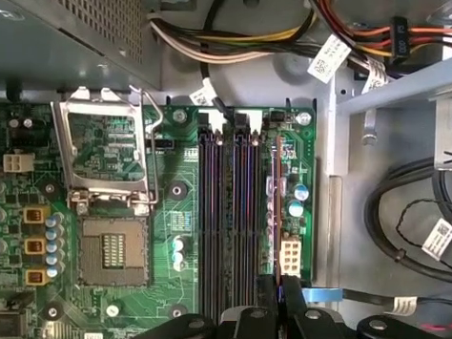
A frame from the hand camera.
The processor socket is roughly 4.0 cm across.
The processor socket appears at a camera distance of 22.3 cm.
